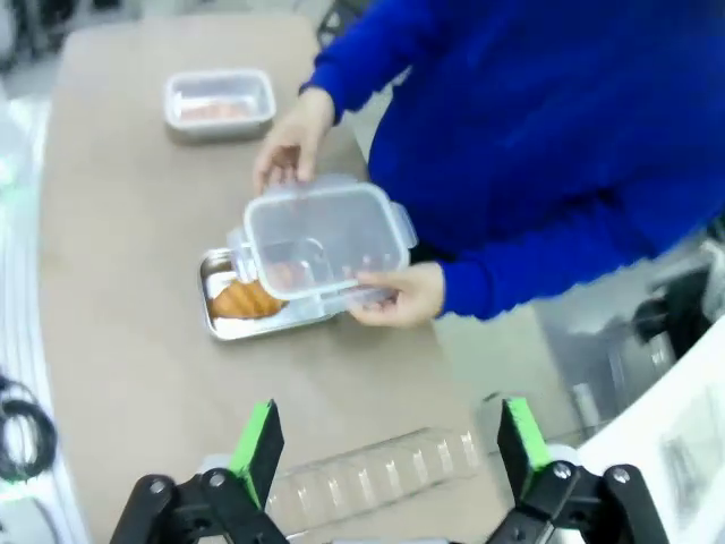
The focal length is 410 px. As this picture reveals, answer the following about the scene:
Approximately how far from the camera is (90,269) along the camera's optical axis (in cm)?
52.1

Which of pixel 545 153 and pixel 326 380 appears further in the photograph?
pixel 326 380

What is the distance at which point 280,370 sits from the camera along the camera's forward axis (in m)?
0.559

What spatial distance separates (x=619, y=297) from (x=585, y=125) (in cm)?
219.5

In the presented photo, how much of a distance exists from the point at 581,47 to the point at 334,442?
0.578m

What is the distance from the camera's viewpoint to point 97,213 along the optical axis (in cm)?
55.4

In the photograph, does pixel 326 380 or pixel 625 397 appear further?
pixel 625 397

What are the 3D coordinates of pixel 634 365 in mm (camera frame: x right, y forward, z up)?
(1555, 1957, -470)

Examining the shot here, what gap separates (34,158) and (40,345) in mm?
431

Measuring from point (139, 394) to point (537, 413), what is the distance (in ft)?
5.397

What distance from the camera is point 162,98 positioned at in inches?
26.24

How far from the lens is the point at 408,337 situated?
63.9 centimetres

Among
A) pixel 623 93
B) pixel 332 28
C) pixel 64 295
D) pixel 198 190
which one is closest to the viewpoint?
pixel 623 93

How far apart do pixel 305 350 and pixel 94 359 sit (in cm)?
30.8

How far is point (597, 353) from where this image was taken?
1.901m

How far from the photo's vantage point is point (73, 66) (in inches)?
24.66

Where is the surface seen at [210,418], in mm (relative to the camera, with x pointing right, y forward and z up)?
(-205, 504, -182)

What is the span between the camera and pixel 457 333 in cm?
170.1

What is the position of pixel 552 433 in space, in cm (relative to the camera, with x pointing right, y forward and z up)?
(85.2, 163.0, -67.7)

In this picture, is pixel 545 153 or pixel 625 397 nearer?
pixel 545 153

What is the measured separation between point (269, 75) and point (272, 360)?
0.585m

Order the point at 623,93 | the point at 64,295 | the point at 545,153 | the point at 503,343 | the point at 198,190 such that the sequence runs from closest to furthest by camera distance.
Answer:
the point at 623,93
the point at 545,153
the point at 64,295
the point at 198,190
the point at 503,343

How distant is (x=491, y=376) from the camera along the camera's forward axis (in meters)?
1.663
